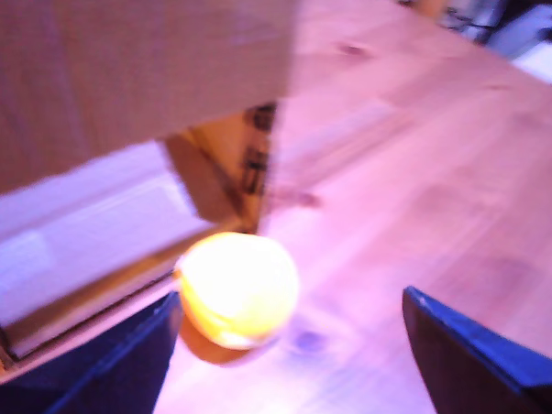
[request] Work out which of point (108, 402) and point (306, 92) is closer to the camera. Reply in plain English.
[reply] Point (108, 402), I think.
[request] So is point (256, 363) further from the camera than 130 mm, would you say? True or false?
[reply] true
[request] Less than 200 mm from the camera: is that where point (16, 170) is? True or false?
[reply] true
